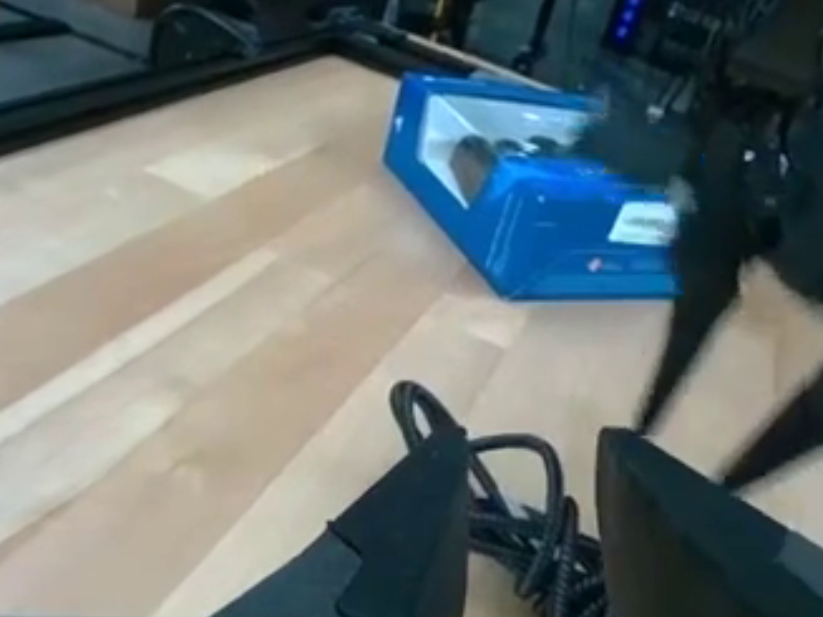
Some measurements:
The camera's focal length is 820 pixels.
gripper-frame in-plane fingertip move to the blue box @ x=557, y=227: Right: 4.7 cm and down: 4.4 cm
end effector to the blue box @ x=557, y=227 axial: 34.5 cm
